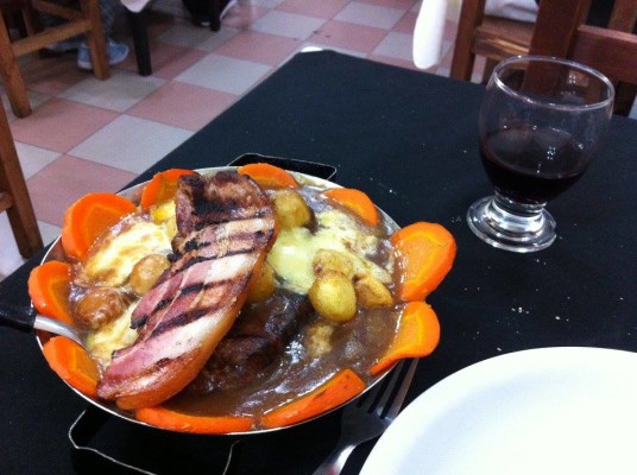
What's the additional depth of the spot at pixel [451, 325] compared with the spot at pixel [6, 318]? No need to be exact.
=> Roughly 77 mm
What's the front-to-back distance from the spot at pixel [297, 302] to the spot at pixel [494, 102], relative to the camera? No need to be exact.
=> Roughly 91 mm
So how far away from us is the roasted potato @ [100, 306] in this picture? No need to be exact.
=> Roughly 467 mm
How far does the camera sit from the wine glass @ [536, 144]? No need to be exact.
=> Roughly 566 mm
